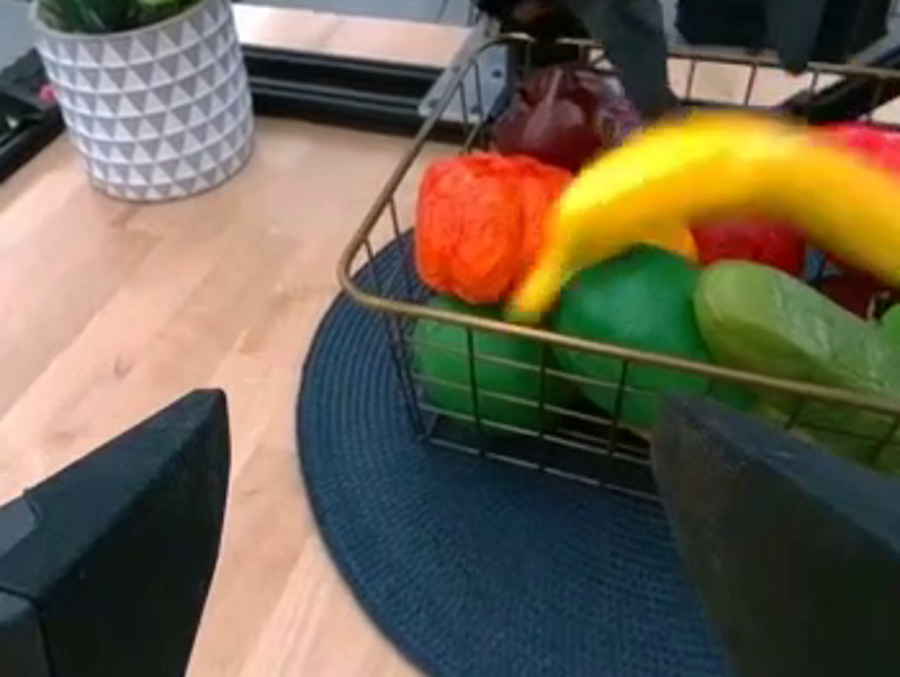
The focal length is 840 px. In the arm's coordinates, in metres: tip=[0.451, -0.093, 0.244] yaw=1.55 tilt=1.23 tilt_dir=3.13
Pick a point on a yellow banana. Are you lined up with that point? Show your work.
Yellow banana: at (729, 163)
Going straight down, the gripper lands: below the picture
Offset right in the picture ≈ 0.115 m
Offset up in the picture ≈ 0.178 m
Picture right, in the arm's axes = (cos(yaw), sin(yaw)) = (cos(1.55), sin(1.55)) = (0.021, 1.000)
Picture up, in the arm's axes = (-sin(yaw), cos(yaw)) = (-1.000, 0.021)
Move = offset right × picture right + offset up × picture up = 0.115 × (0.021, 1.000) + 0.178 × (-1.000, 0.021) = (-0.176, 0.119) m
Goal = tip + move = (0.451, -0.093) + (-0.176, 0.119) = (0.275, 0.026) m
Distance to move = √((-0.176)² + 0.119²) = 0.212 m
Lined up (within 0.02 m)? 0.212 ≥ 0.02, so no
